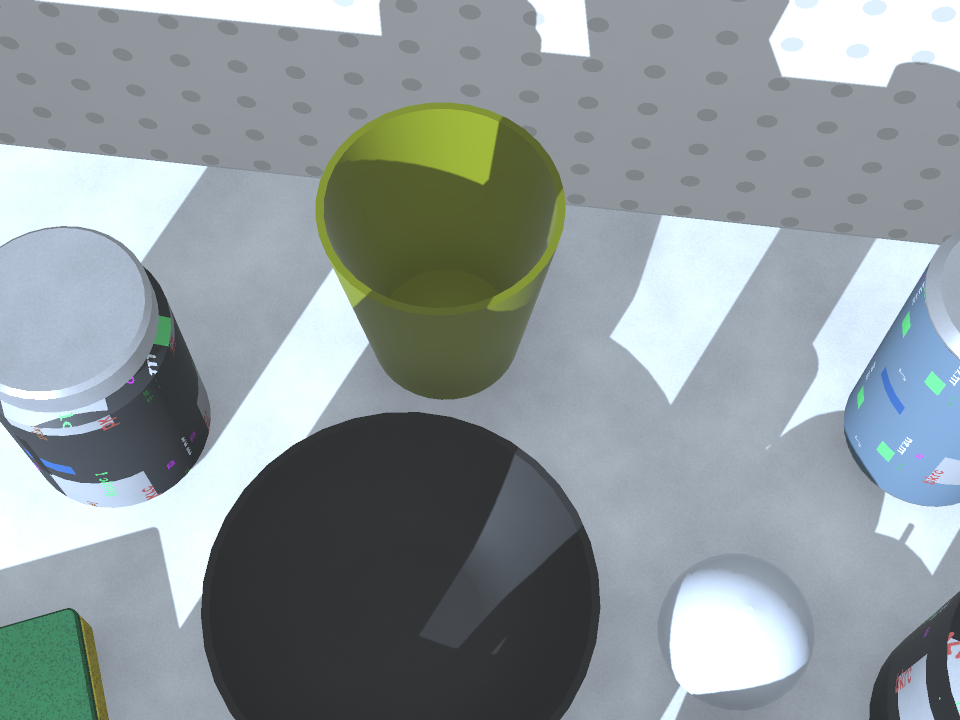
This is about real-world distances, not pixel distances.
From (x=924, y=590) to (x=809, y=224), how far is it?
0.384m

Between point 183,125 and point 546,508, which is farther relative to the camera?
point 183,125

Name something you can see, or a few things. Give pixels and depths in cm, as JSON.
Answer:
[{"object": "ball", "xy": [736, 631], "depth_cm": 47.4}, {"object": "jar", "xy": [95, 369], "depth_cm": 45.9}]

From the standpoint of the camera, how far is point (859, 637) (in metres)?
0.530

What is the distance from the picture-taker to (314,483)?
53.0 centimetres

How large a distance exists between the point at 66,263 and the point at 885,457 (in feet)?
1.038

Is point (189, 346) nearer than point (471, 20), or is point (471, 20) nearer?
point (189, 346)

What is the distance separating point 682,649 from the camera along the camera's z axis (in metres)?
0.484

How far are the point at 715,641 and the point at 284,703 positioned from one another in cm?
15.8

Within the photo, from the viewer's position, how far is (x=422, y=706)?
513 millimetres

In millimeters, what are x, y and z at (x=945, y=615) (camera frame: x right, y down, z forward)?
(152, 84, 445)

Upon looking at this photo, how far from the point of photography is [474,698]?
0.513 m

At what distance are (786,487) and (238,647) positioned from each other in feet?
0.747

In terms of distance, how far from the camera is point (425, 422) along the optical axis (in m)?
0.525

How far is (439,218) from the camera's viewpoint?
56.6cm

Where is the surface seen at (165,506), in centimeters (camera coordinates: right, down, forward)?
(-12.8, 5.9, 55.2)

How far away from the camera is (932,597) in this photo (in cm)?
53.7
